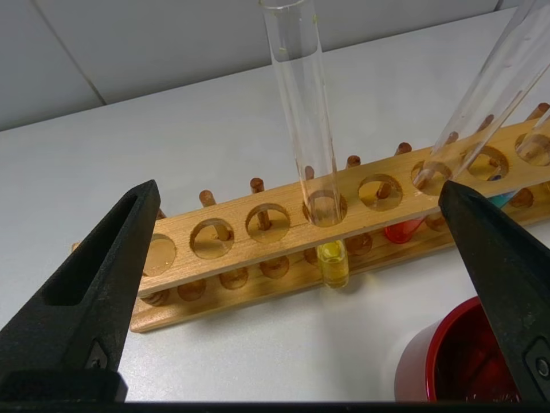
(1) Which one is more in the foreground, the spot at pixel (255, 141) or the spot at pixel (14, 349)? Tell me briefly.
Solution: The spot at pixel (14, 349) is closer.
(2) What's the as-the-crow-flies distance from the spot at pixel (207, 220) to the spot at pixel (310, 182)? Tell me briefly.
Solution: They're about 61 mm apart.
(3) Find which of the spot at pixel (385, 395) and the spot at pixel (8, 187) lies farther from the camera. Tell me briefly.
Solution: That would be the spot at pixel (8, 187).
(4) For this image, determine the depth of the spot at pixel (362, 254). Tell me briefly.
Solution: I'd say 253 mm.
